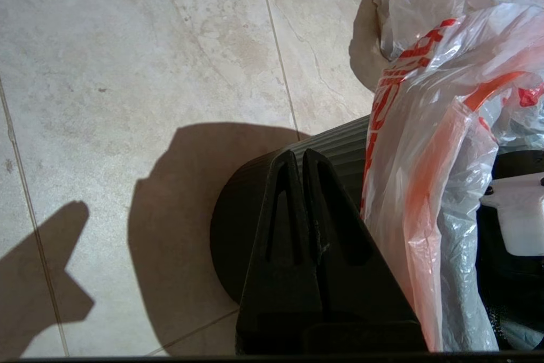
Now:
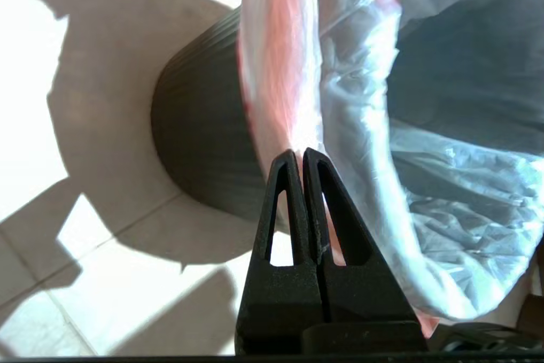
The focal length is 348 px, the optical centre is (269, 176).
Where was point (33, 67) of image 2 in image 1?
[133, 183]
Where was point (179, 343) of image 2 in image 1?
out of view
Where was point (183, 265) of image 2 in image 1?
out of view
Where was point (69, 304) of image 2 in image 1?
out of view
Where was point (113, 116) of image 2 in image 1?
[184, 233]
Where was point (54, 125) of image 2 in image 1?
[135, 235]
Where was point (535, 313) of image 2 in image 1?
out of view
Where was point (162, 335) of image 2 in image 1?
out of view
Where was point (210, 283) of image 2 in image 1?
out of view
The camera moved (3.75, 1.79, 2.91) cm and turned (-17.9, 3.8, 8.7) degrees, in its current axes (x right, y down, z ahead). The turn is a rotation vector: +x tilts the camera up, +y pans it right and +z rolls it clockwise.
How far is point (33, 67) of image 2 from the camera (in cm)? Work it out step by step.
Match in image 1: (133, 183)
Lens distortion: small
With the camera's turn undone = (133, 183) rotated by (17.9, -3.8, -8.7) degrees = (95, 95)
Disparity in x = 95 - 33 = 62 px
Pixels from centre = 95 - 269 = -174 px
Depth = (focal length * move right - pixels from centre * move ahead) / disparity = (348 * 3.75 - (-174) * 2.91) / 62 = (1305 - (-506.34)) / 62 = 1811.34 / 62 = 29.2 cm
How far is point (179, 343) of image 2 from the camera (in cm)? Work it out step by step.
Match in image 1: out of view, so can't triangulate
Depth: about 37.5 cm
